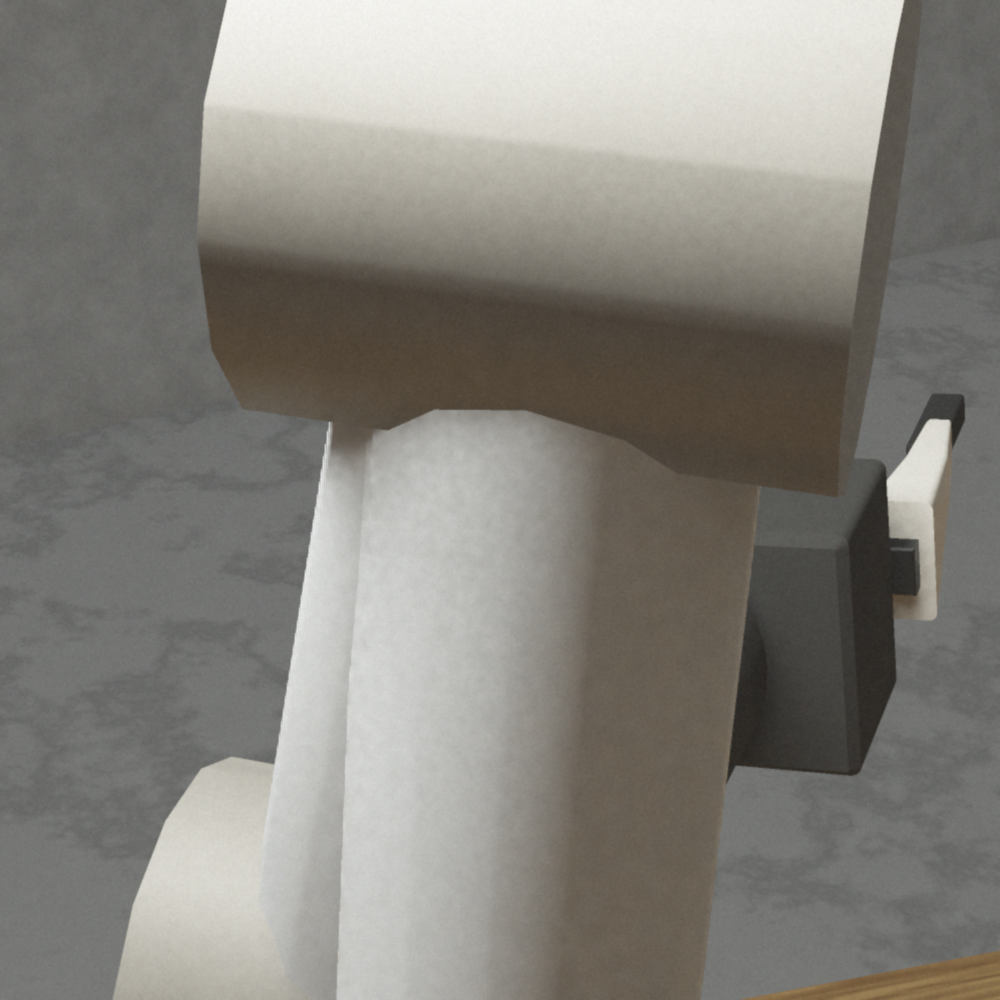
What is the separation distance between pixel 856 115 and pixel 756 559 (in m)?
0.228

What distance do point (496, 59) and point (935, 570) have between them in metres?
0.283

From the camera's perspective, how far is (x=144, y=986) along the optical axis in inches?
13.04

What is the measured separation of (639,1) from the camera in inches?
9.07

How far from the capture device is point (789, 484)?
0.248 meters

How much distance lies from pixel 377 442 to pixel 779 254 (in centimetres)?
6.2

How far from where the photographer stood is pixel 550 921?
27.2cm

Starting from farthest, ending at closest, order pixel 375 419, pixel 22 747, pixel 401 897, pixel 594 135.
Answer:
1. pixel 22 747
2. pixel 401 897
3. pixel 375 419
4. pixel 594 135

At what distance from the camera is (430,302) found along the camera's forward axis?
0.237 meters

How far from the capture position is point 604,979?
27.8 centimetres

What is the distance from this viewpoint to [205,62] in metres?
2.979

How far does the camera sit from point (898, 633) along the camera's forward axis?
267.6cm

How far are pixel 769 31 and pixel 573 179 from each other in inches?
1.04

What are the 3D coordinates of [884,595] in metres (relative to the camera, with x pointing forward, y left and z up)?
(0.474, -0.087, -0.022)

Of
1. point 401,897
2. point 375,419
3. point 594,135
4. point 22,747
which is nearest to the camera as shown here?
point 594,135

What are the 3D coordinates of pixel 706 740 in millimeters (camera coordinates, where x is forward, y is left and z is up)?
(274, -27, -32)

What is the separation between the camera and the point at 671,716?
266 mm

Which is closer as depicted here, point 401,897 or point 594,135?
point 594,135

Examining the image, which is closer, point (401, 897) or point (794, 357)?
point (794, 357)

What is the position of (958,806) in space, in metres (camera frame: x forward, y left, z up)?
(2.340, -0.513, -0.343)

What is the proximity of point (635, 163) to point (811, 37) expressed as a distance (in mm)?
23

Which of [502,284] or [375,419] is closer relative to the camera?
[502,284]
